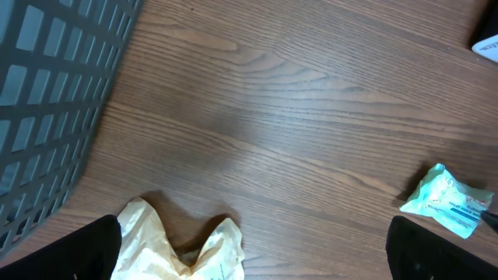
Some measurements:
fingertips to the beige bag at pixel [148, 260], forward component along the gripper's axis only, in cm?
About 14.3 centimeters
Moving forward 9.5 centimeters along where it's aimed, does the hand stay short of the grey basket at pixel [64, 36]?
Yes
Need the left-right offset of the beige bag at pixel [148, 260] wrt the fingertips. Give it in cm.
12.7 centimeters left
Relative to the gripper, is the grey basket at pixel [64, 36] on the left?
Yes
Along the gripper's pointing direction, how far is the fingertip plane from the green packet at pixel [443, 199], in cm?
About 22.0 centimeters
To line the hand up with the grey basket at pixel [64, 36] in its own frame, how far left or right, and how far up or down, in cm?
13.6 centimeters left, then 6.0 centimeters up
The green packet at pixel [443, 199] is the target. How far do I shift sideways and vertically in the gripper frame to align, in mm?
281 millimeters right, then 165 millimeters down
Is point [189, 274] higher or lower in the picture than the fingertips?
Lower
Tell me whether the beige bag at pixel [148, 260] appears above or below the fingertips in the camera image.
Below
